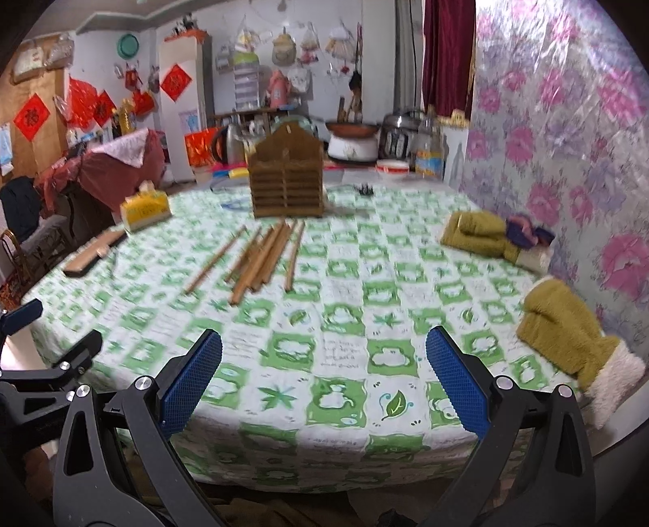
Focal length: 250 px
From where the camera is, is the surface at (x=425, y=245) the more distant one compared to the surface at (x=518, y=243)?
yes
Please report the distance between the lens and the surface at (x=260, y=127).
1.976 m
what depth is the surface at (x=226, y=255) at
0.370 m
